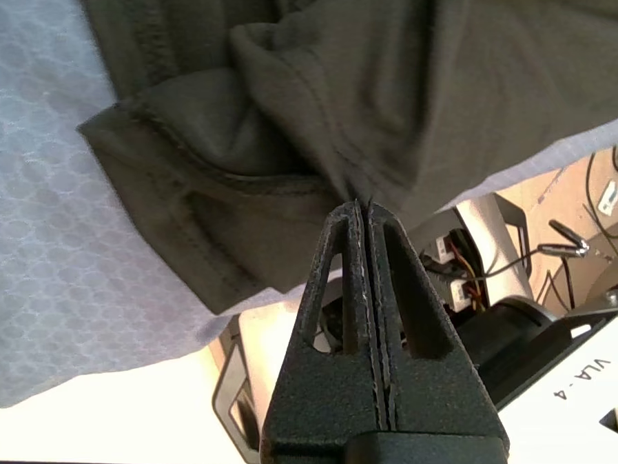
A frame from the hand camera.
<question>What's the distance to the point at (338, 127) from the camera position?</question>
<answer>~13.2 cm</answer>
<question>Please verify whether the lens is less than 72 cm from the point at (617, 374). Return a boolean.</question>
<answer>True</answer>
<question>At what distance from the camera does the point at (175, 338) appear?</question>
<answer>~19.4 cm</answer>
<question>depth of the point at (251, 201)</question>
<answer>~13.3 cm</answer>
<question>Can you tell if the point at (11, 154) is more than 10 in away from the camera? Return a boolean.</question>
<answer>False</answer>
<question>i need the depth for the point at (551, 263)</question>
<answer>~114.9 cm</answer>
